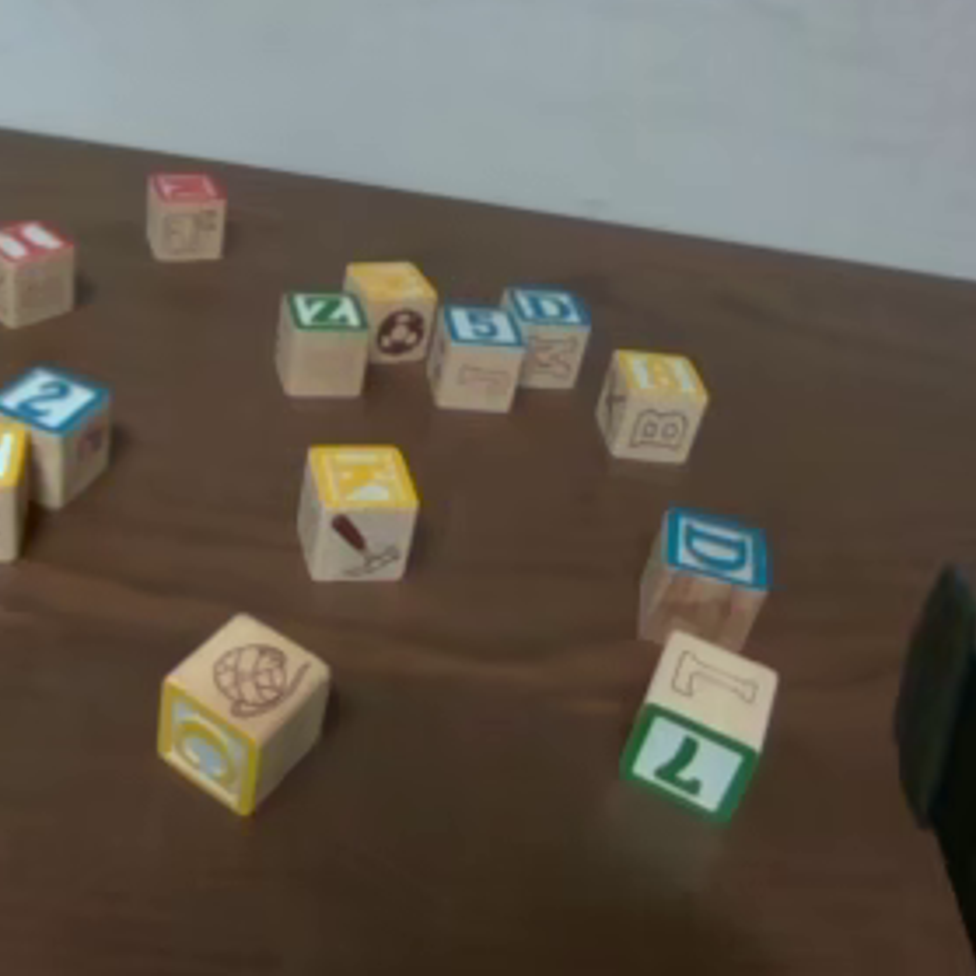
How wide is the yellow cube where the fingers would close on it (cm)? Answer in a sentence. I'd estimate 3.9 centimetres.
